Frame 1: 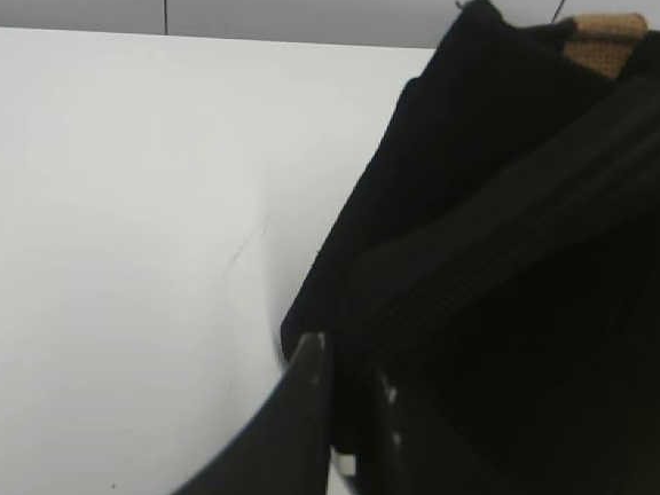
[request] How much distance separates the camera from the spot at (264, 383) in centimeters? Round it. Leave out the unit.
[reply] 28
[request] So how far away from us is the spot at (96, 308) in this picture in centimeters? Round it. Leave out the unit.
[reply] 29
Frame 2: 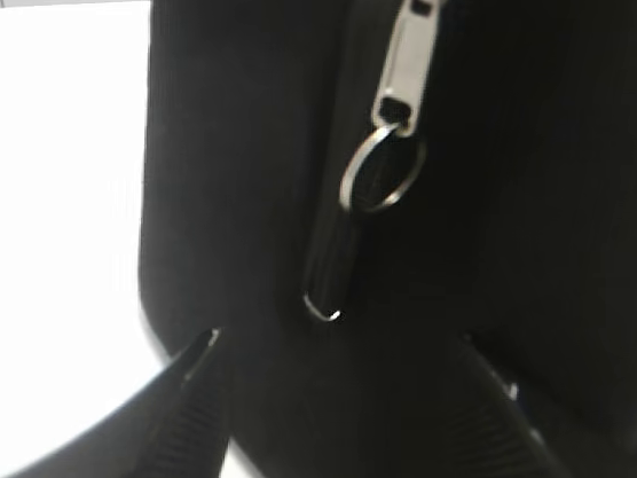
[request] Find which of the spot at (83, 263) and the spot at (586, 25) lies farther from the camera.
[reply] spot at (83, 263)
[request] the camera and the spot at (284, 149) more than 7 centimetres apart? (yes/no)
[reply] yes
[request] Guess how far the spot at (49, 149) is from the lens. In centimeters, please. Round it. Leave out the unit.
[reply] 29
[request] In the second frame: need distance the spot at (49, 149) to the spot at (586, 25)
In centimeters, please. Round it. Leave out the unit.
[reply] 26
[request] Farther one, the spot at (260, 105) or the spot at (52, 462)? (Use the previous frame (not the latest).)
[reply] spot at (260, 105)
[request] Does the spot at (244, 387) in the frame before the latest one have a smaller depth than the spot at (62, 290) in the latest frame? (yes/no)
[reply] no
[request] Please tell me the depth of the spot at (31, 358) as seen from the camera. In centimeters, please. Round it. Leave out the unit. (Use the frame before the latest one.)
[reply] 26
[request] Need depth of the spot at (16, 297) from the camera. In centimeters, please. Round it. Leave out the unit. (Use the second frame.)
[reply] 22
